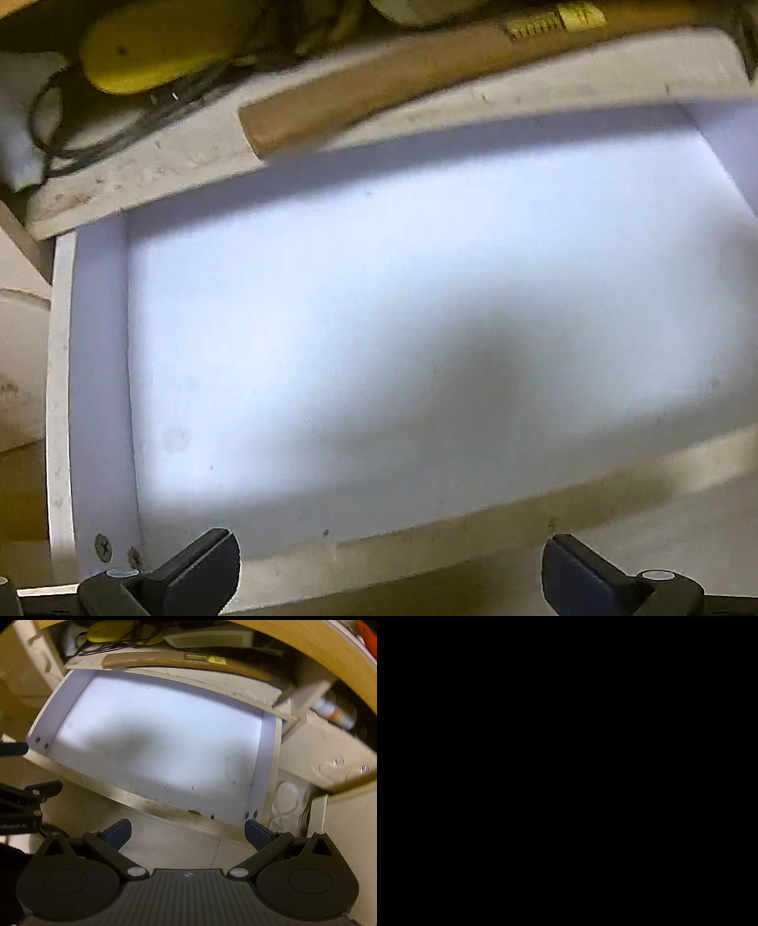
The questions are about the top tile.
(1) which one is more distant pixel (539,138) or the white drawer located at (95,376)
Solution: pixel (539,138)
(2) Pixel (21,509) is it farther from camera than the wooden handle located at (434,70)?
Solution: Yes
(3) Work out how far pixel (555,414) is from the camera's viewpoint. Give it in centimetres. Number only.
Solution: 29.0
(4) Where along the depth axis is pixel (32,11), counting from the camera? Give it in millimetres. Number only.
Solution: 252
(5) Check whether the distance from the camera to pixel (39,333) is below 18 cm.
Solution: No
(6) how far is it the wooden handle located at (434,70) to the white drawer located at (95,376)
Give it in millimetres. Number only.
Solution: 222
